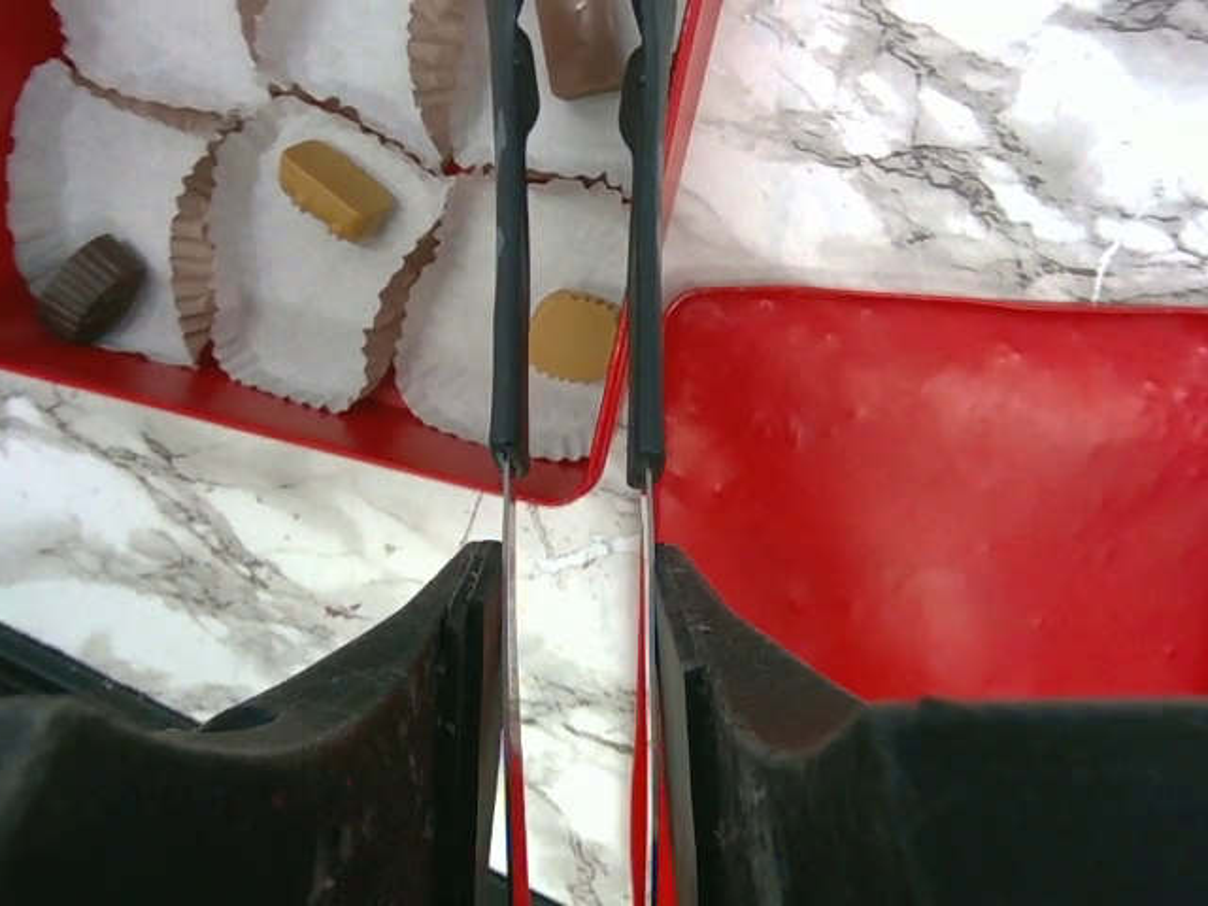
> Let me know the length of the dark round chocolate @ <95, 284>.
36 mm
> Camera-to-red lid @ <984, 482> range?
267 mm
